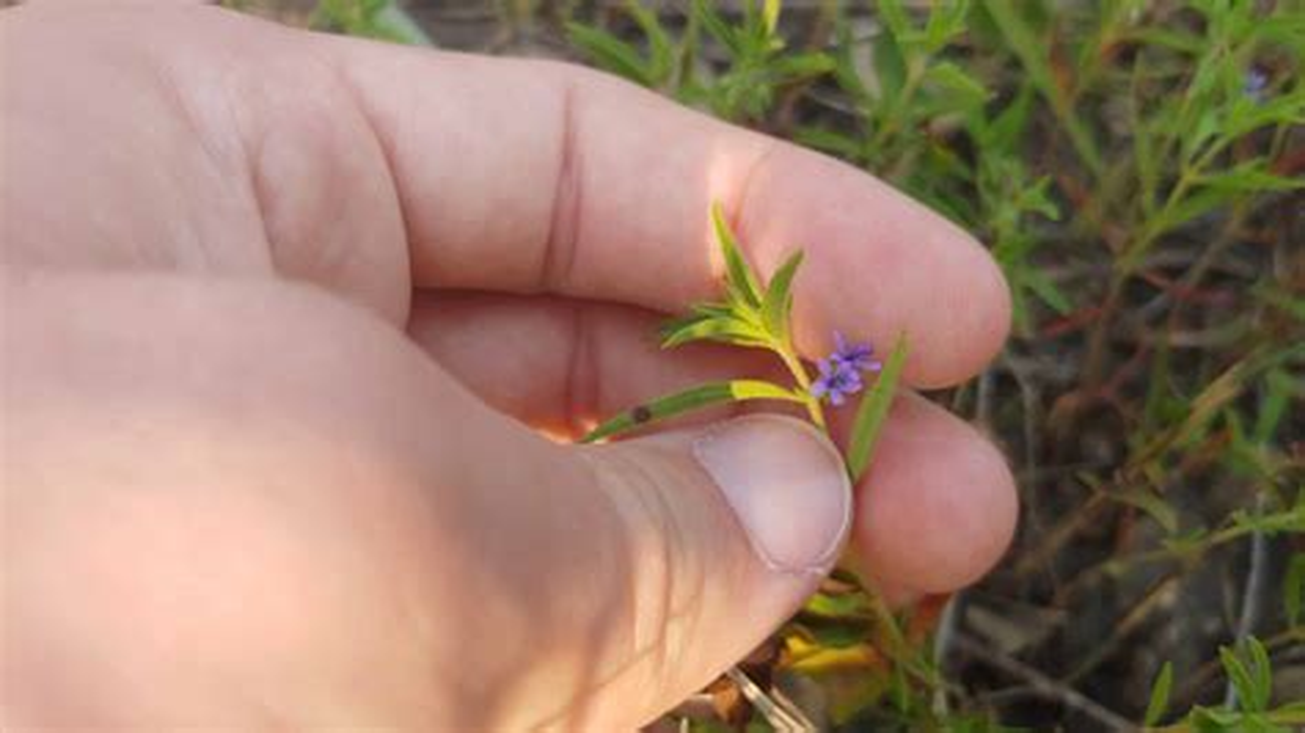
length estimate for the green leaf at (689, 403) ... 1.8 centimeters.
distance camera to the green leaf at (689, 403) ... 20.1 centimeters.
